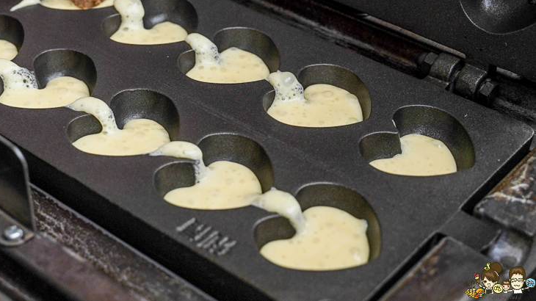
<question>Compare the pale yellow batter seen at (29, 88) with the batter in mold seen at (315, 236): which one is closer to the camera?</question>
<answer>The batter in mold</answer>
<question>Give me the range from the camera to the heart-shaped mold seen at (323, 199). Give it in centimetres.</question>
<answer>55.6 centimetres</answer>
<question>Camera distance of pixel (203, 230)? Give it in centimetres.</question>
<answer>52.1 centimetres</answer>
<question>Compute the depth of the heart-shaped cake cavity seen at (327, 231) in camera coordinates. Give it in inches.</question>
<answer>21.4 inches</answer>
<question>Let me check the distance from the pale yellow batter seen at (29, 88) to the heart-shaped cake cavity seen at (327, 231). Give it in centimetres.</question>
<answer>19.5 centimetres</answer>
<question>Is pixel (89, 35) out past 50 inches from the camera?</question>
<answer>No</answer>
